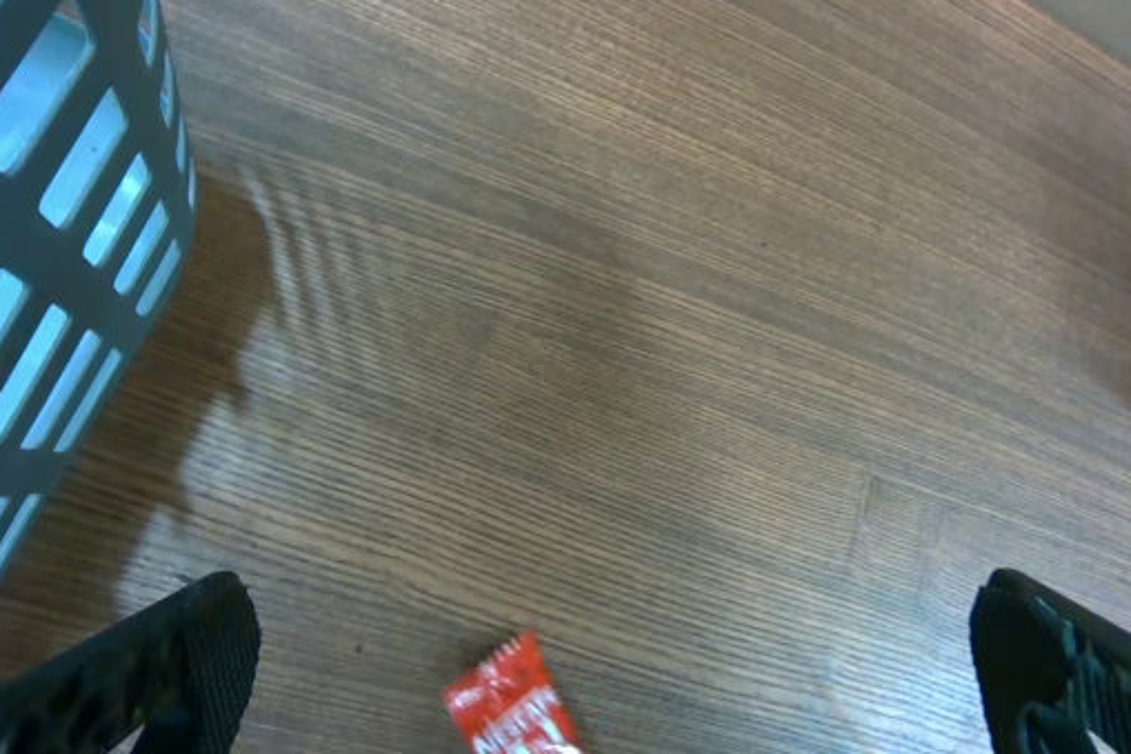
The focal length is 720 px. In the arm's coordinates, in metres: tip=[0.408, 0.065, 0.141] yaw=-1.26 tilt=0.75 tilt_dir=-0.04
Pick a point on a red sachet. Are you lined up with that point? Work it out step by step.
Red sachet: at (505, 706)
Spot straight below the gripper: (472, 561)
Gap right in the image ≈ 0.012 m
Gap up in the image ≈ -0.044 m
Image right, in the arm's axes = (cos(yaw), sin(yaw)) = (cos(-1.26), sin(-1.26)) = (0.306, -0.952)
Image up, in the arm's axes = (-sin(yaw), cos(yaw)) = (0.952, 0.306)
Move = gap right * image right + gap up * image up = 0.012 * (0.306, -0.952) + (-0.044) * (0.952, 0.306) = (-0.038, -0.025) m
New position = tip + move = (0.408, 0.065) + (-0.038, -0.025) = (0.370, 0.040) m
Distance to move = sqrt((-0.038)^2 + (-0.025)^2) = 0.045 m
Lined up (within 0.02 m)? 0.045 >= 0.02, so no
